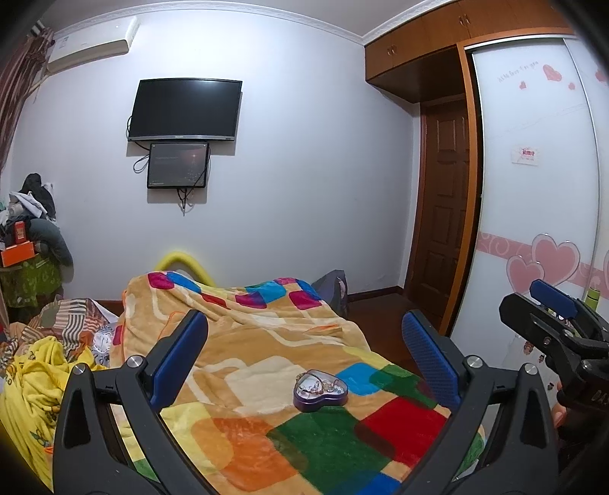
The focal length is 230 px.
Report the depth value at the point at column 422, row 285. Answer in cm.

206.2

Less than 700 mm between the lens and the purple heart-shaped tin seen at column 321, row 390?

yes

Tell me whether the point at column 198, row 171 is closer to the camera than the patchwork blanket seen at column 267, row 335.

no

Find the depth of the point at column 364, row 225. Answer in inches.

78.6

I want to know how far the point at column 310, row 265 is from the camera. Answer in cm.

185.5

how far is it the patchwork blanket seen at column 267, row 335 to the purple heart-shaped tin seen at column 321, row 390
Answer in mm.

225

